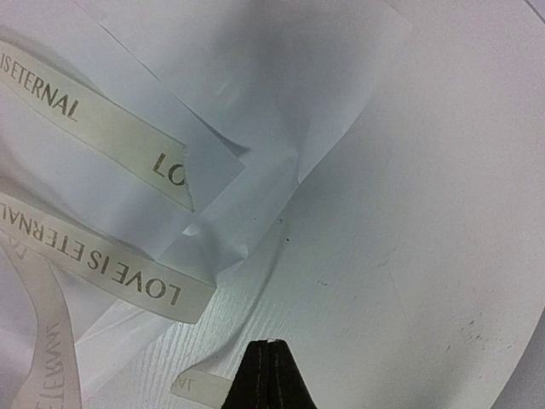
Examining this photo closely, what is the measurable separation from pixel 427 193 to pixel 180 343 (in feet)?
0.69

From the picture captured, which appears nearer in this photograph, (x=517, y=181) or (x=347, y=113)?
(x=347, y=113)

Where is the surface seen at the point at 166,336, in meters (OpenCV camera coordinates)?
(-0.069, 0.090, 0.181)

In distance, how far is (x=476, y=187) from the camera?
20.8 cm

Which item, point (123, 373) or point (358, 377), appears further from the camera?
point (358, 377)

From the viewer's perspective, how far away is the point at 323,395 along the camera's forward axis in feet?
0.20

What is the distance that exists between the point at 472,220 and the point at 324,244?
0.14 meters

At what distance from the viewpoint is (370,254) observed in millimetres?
196

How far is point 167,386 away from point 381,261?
0.18 m

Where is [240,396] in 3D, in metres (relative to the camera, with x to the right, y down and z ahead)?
(-0.006, 0.048, 0.063)

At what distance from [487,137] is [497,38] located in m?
0.12

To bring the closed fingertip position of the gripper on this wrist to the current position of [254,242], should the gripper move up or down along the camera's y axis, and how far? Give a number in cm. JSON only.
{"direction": "up", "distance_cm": 2.8}

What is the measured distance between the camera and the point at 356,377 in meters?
0.20

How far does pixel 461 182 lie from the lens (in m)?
0.20

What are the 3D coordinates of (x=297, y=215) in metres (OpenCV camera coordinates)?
(0.020, 0.006, 0.187)

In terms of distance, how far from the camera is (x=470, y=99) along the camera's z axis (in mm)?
202

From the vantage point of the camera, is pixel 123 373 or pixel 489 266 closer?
pixel 123 373

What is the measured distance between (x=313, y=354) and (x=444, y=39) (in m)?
0.28

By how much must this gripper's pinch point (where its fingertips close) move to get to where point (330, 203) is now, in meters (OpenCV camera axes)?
(0.040, -0.052, 0.095)

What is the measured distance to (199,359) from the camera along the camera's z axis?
185 mm

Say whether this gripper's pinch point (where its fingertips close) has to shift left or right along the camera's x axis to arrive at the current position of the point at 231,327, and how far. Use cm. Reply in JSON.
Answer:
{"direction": "left", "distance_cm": 2.6}

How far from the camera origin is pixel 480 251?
0.700ft

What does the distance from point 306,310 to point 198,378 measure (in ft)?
0.31

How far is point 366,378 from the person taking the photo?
0.21m

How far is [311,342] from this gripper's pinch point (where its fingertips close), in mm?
117
